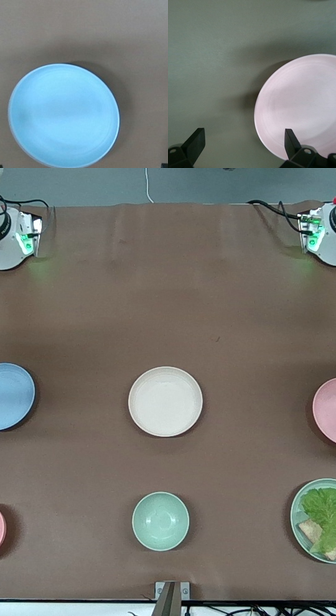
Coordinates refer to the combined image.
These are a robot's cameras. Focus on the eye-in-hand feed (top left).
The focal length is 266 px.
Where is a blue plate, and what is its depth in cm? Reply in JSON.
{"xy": [64, 115], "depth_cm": 49.1}
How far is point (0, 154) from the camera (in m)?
0.525
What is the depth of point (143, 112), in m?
0.475
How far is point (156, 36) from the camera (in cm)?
44.4
